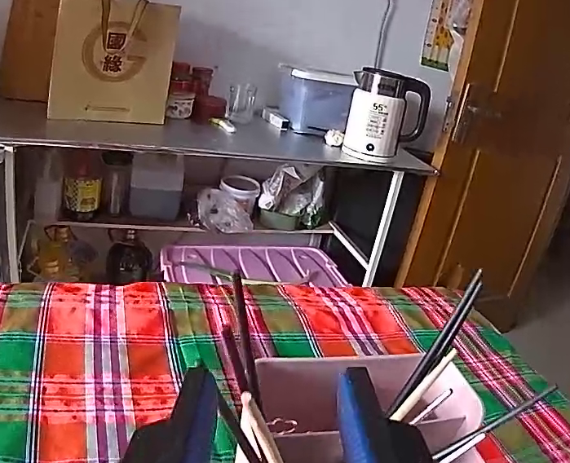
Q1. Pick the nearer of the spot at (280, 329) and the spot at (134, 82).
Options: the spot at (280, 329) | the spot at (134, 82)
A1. the spot at (280, 329)

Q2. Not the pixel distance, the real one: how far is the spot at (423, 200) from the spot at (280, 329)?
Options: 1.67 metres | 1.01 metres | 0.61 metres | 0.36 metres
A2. 1.01 metres

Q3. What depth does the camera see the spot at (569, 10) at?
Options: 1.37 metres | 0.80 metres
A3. 1.37 metres

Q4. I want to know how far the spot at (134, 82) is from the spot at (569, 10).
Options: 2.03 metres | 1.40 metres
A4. 1.40 metres

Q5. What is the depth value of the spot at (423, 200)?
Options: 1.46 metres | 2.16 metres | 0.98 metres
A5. 1.46 metres

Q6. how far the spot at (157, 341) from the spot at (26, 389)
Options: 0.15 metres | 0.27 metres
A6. 0.15 metres

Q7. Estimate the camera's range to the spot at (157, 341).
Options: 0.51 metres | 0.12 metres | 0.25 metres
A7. 0.51 metres

